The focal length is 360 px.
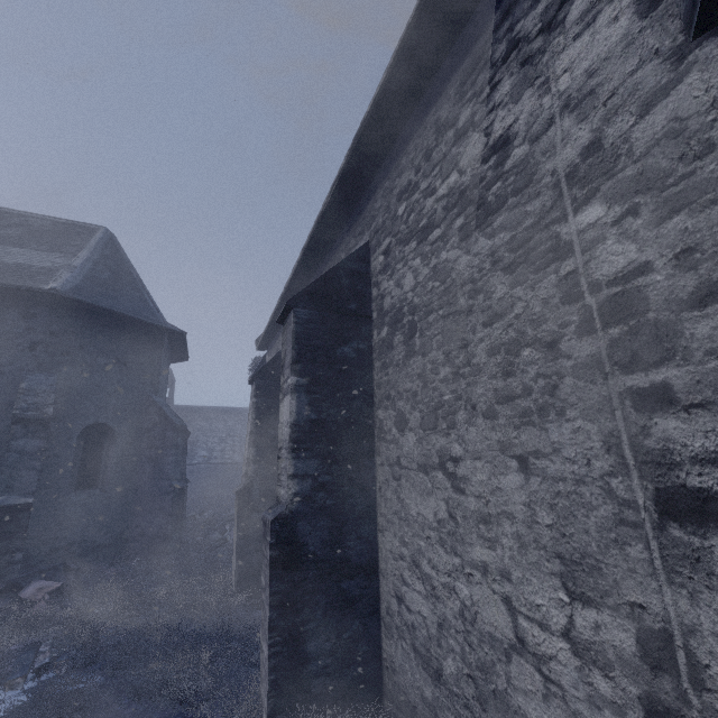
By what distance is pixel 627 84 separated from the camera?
1994 mm

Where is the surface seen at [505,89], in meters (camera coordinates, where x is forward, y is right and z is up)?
(2.88, 1.18, 2.17)

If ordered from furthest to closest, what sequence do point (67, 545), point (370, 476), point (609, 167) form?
point (67, 545)
point (370, 476)
point (609, 167)

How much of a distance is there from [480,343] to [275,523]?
282 cm

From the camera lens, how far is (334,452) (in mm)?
4277

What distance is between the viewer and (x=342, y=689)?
369cm

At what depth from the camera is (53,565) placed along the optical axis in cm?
805

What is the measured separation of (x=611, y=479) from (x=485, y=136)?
2802 mm

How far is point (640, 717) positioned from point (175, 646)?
5810 mm

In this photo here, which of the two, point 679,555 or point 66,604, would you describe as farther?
point 66,604

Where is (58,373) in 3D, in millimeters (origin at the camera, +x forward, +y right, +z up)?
(9594, -8020, -375)

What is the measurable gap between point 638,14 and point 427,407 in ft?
9.68

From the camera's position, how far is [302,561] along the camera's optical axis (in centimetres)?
385

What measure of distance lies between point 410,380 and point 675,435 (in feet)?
7.81

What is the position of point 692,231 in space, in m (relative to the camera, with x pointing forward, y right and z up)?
(1.66, 1.55, 0.59)

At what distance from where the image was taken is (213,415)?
4016cm

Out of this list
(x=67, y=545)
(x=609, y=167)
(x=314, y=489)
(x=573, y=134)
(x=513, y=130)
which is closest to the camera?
(x=609, y=167)

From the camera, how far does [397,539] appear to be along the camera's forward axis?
3.81m

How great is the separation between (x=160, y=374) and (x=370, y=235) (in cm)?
1034

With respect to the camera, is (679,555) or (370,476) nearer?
(679,555)

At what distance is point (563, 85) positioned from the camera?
93.6 inches

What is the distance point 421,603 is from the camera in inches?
131

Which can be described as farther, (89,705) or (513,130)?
(89,705)
